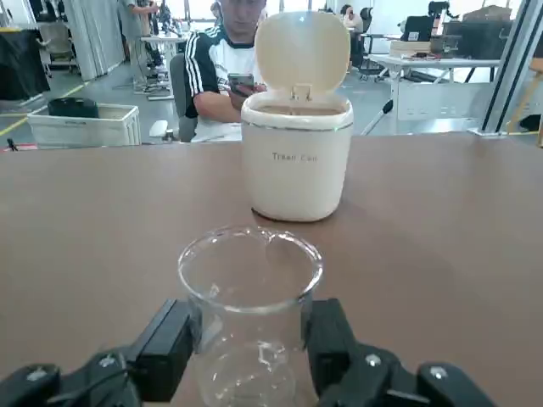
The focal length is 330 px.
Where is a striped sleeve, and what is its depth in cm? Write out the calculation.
Position in the image: (200, 75)
Edge pixels: (185, 66), (211, 61)
Size in the image = √((211 − 185)² + (66 − 61)²) = 26 px
Actual size ≈ 9.2 cm
Depth = focal length × actual size / size in the image = 330 × 9.2 / 26 = 116.8 cm
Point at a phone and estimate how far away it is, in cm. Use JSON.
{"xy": [236, 80], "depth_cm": 99.2}
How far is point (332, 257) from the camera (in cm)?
35.5
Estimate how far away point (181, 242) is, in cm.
37.7
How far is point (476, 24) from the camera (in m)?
2.20
